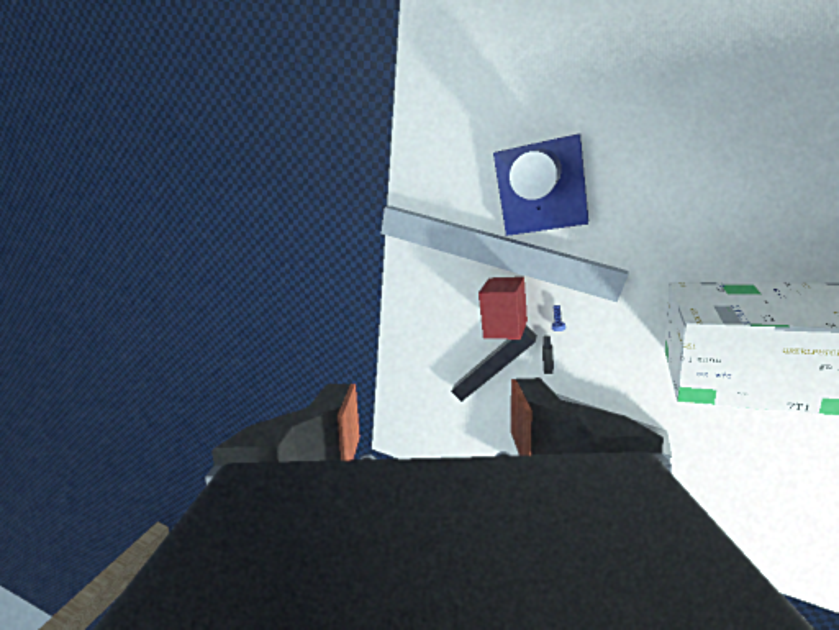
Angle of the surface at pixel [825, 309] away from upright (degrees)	0°
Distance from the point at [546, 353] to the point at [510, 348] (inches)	1.6 inches
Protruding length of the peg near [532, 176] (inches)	1.8 inches
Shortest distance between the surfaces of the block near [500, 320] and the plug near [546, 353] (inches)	1.0 inches
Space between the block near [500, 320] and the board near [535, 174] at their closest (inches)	2.0 inches
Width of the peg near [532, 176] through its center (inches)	1.6 inches
